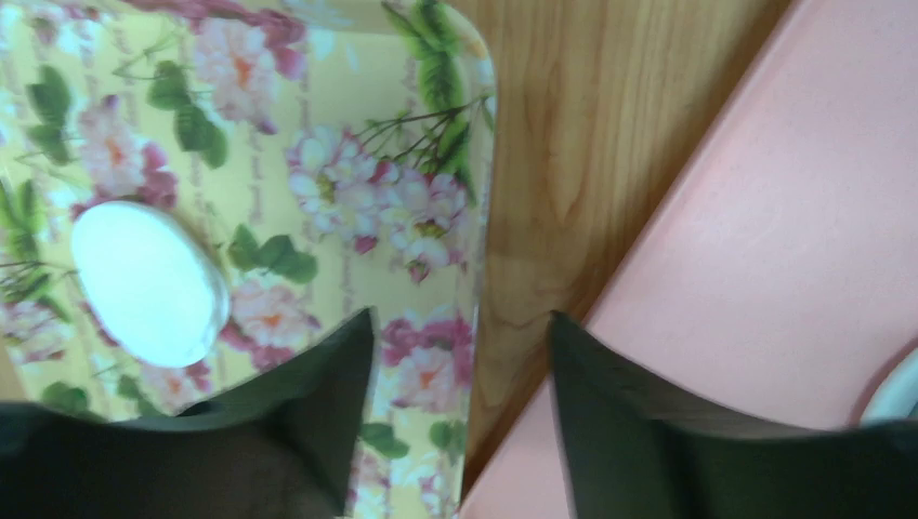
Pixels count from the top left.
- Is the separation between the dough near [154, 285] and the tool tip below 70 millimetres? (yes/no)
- No
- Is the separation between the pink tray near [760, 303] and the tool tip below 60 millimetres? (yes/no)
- No
